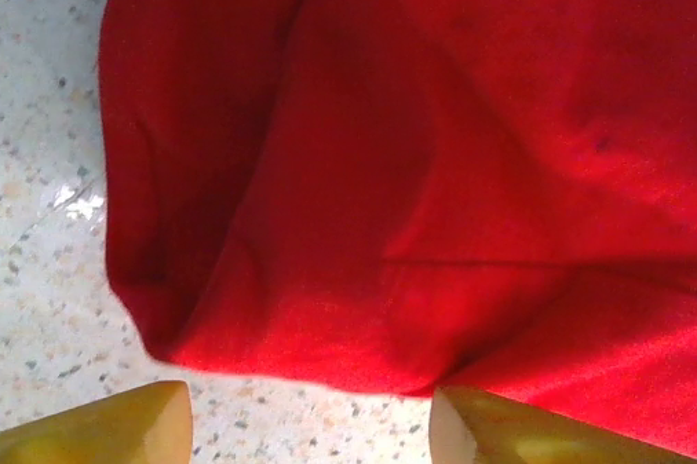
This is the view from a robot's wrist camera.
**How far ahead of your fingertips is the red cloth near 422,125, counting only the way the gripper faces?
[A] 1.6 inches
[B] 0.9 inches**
A

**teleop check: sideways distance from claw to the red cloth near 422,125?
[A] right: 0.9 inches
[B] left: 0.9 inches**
A

